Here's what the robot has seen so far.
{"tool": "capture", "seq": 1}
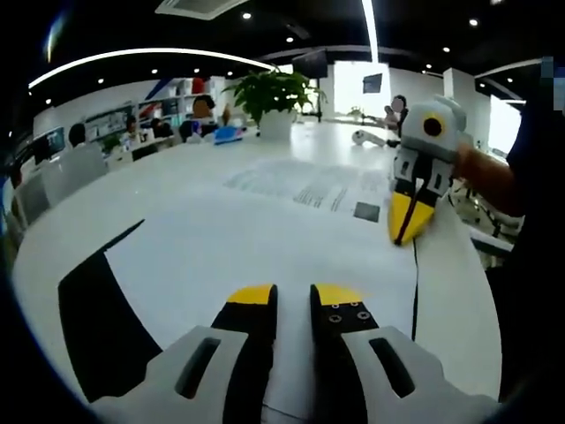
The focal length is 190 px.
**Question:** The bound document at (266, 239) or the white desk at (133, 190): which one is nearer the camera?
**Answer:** the bound document

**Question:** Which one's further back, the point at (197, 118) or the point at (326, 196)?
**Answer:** the point at (197, 118)

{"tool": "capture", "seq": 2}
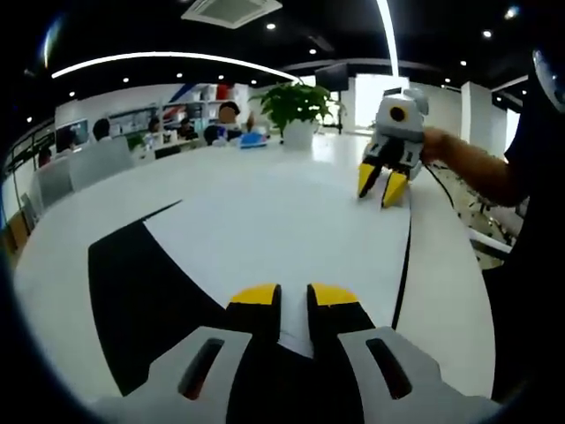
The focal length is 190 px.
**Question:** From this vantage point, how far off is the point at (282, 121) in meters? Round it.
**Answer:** 0.7 m

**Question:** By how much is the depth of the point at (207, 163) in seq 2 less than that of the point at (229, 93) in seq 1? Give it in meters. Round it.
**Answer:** 4.5 m

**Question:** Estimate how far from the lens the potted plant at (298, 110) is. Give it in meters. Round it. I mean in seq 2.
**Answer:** 0.7 m

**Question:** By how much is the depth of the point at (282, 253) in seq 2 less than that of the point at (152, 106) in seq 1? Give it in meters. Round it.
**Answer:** 3.1 m

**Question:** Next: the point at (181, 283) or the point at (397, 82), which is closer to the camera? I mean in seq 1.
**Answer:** the point at (181, 283)

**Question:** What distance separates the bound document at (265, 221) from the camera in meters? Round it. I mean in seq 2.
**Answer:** 0.2 m

